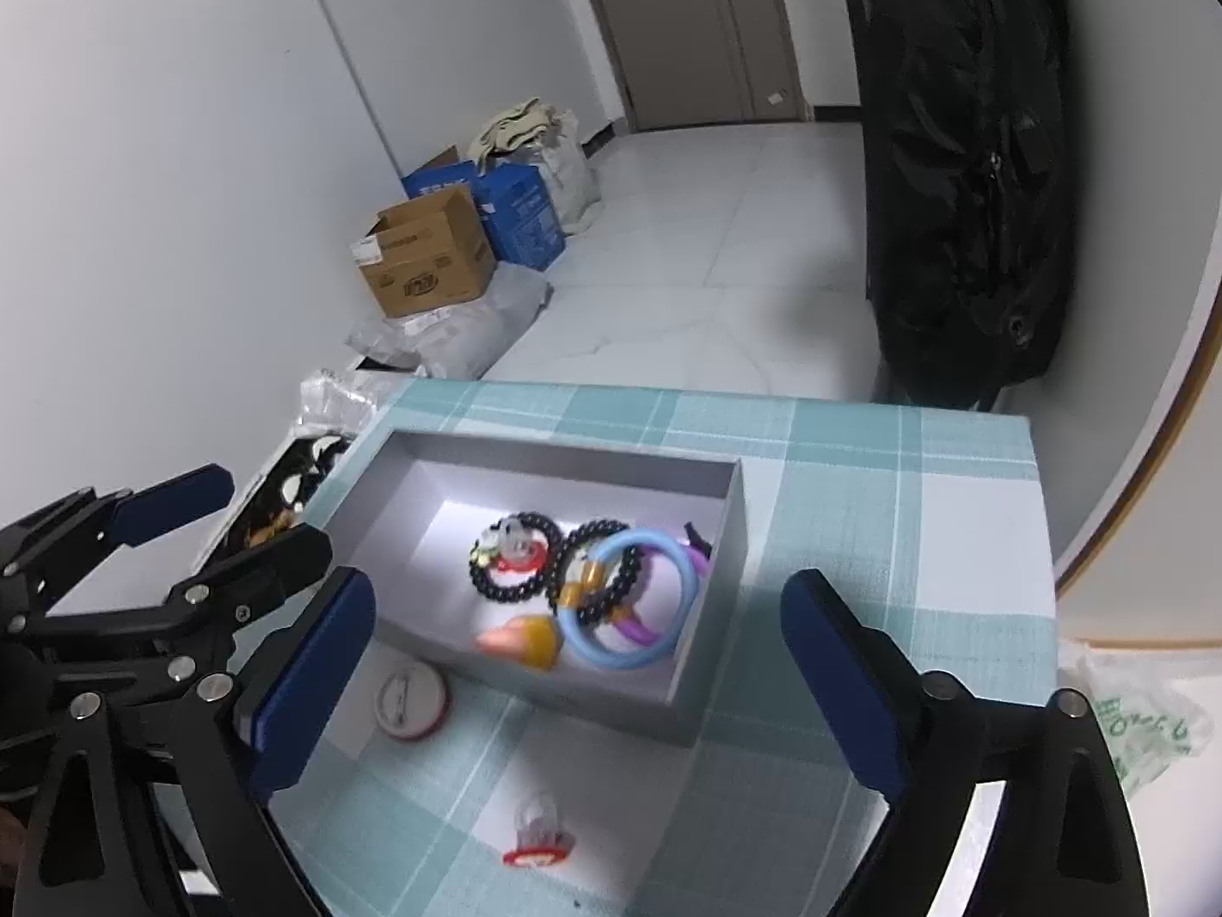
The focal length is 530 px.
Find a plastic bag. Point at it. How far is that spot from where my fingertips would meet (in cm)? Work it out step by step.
Where the fingertips would meet: at (583, 569), depth ≈ 12.9 cm
Plastic bag: at (459, 341), depth ≈ 108.3 cm
Ahead = object depth − fingertip depth = 108.3 − 12.9 = 95.4 cm
Right of the fingertips ≈ -25.1 cm
Down from the fingertips ≈ -20.8 cm
Straight-line distance = √(ahead² + right² + down²) = √(95.4² + (-25.1)² + (-20.8)²) = 100.8 cm
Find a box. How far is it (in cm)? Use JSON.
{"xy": [426, 255], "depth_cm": 107.8}
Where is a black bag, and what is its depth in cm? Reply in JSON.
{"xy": [965, 95], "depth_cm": 20.8}
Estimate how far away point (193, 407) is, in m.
0.865
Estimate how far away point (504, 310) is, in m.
1.161
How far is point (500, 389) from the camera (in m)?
0.376
